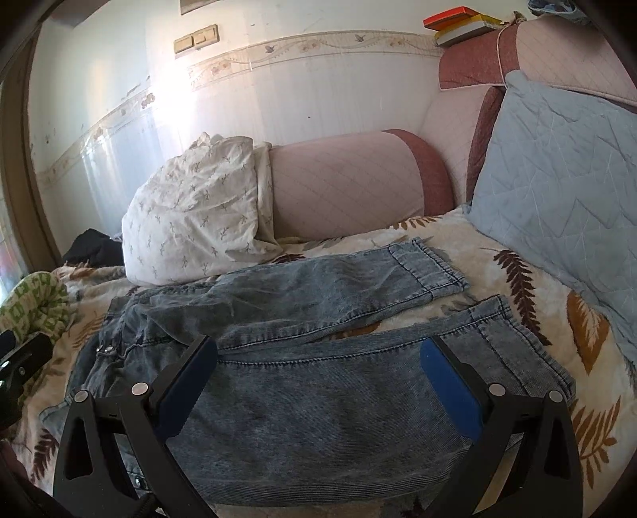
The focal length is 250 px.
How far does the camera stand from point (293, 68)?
58.3 centimetres

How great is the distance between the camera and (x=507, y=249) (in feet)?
1.136

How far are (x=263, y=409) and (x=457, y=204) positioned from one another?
61.8cm

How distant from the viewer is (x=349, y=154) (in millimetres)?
513

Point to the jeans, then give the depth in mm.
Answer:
(318, 418), 183 mm

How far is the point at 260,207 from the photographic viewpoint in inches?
18.70

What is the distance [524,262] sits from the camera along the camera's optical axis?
0.303 metres

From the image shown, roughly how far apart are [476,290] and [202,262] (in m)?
0.468

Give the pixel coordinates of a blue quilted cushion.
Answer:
(557, 171)

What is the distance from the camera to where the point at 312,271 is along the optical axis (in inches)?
14.40

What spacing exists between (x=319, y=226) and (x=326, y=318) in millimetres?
273

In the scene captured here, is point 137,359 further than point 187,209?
No

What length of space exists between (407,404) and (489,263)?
27.5 cm

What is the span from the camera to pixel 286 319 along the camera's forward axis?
0.305m

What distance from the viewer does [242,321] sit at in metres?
0.289

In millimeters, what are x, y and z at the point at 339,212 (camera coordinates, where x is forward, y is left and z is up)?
(513, -49, 115)

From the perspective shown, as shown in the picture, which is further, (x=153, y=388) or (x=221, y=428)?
(x=221, y=428)

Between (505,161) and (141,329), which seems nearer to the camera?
(141,329)

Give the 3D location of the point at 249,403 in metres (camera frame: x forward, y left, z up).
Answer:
(0.199, 0.063, -0.129)
